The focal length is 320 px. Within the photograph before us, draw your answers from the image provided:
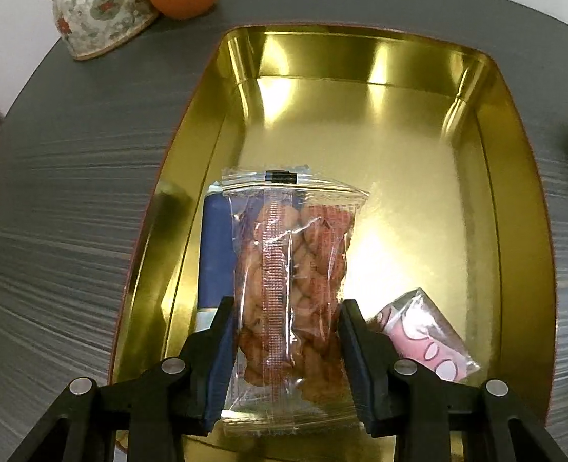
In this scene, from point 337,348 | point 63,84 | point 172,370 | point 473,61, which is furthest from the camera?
point 63,84

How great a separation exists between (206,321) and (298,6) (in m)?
0.29

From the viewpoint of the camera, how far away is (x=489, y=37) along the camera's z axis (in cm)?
22.4

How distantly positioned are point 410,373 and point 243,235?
0.08 m

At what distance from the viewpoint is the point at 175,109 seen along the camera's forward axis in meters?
0.21

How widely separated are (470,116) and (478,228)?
0.274 feet

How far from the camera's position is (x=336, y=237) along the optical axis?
0.379 ft

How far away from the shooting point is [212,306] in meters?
0.14

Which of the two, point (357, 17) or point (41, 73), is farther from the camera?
point (41, 73)

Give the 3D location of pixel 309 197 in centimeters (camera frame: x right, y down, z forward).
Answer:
(1.0, -1.3, 12.1)

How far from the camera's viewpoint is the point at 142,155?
19.6 cm

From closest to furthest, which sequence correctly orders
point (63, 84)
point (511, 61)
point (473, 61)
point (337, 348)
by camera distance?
point (337, 348) → point (473, 61) → point (511, 61) → point (63, 84)

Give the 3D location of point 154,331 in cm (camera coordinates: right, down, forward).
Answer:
(-5.9, 4.6, 13.1)

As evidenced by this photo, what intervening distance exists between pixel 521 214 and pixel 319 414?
0.13 metres

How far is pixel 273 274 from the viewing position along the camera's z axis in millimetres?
113

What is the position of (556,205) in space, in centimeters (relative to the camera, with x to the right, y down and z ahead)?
(18.7, -1.6, 15.6)

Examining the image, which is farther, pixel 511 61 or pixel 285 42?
pixel 511 61

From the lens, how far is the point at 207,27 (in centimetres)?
25.1

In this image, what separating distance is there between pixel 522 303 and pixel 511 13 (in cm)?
37.8

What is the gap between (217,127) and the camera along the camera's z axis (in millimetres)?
180

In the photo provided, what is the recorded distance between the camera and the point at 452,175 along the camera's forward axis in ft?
0.55

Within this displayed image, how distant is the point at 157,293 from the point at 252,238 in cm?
5.4

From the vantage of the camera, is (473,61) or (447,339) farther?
(473,61)
